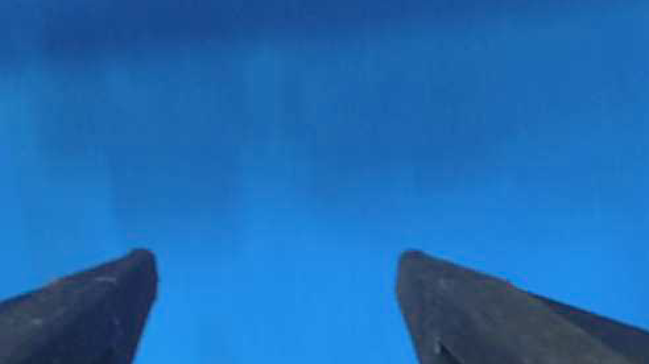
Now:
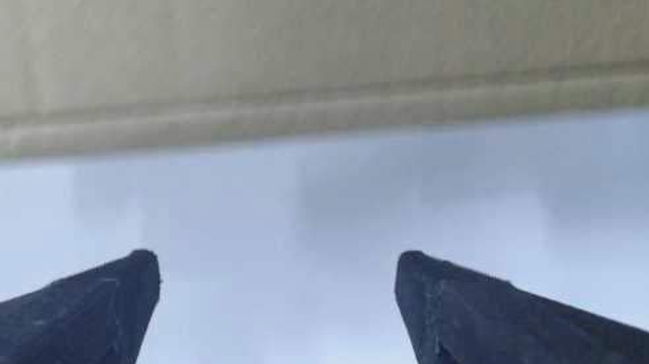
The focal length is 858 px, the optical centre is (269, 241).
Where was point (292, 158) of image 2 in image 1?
out of view
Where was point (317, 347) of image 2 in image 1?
out of view
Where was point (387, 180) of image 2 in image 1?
out of view
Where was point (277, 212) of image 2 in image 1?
out of view
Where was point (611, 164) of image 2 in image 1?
out of view
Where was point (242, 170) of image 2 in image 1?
out of view
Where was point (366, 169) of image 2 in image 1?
out of view
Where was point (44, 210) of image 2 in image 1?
out of view
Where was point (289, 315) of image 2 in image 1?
out of view
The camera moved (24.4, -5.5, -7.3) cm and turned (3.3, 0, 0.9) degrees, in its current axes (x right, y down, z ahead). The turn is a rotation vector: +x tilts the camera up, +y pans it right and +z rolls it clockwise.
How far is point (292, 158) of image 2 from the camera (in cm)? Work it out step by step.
In image 1: out of view, so can't triangulate
Depth by eye ~ 25.7 cm
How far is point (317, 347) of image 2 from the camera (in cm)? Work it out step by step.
In image 1: out of view, so can't triangulate
Depth by eye ~ 27.1 cm
